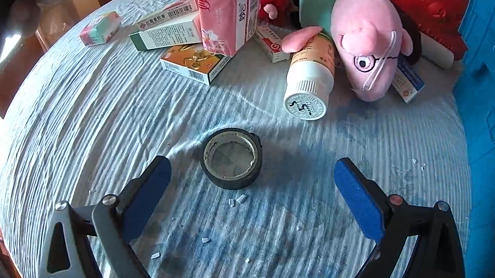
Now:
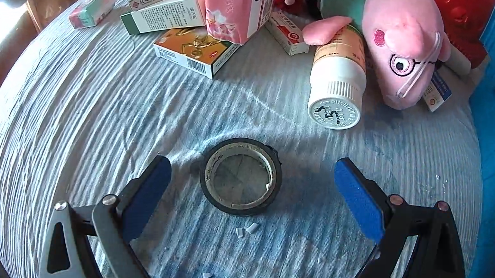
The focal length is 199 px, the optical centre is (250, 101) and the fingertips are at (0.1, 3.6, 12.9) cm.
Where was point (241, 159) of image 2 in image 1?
[232, 145]
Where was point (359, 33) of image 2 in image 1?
[330, 39]
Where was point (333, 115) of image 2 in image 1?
[305, 108]
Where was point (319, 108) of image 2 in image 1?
[292, 103]
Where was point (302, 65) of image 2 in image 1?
[283, 70]
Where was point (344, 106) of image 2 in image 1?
[311, 99]
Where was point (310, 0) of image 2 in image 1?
[293, 13]
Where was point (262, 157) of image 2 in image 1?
[248, 142]
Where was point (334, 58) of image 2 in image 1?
[303, 62]
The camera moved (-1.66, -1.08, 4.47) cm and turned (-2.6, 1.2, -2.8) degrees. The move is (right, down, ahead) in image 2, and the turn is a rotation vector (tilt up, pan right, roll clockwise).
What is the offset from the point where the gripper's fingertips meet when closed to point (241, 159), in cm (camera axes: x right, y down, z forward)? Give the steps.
In image 1: (232, 145)
Lens distortion: small
With the camera's turn undone = (232, 145) rotated by (2.6, -1.2, 2.8) degrees = (226, 135)
Disparity in y = 135 − 159 = -24 px
Pixels from centre = 135 − 101 = 34 px
Depth = (focal length × move down − pixels from centre × move ahead) ÷ disparity = (199 × (-1.08) − 34 × 4.47) ÷ (-24) = (-214.92 − 151.98) ÷ (-24) = -366.9 ÷ (-24) = 15.3 cm
Right of the camera = (x − centre x) × depth ÷ focal length = (241 − 250) × 15.3 ÷ 199 = -0.7 cm
Down from the camera = (y − centre y) × depth ÷ focal length = (159 − 101) × 15.3 ÷ 199 = 4.5 cm
Offset = (right, down, depth) − fingertips = (-0.7, 4.5, 15.3) − (0.1, 3.6, 12.9) = (-0.8, 0.9, 2.4) cm
Would the fingertips close on that exact spot? no
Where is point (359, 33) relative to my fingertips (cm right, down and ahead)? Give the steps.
In image 1: (330, 39)
Lens distortion: too large to triangulate
Depth ≈ 17.5 cm
Right of the camera ≈ 11.3 cm
Down from the camera ≈ -7.1 cm
Offset = (right, down, depth) − fingertips = (11.3, -7.1, 17.5) − (0.1, 3.6, 12.9) = (11.2, -10.7, 4.6) cm
Would the fingertips close on that exact spot? no
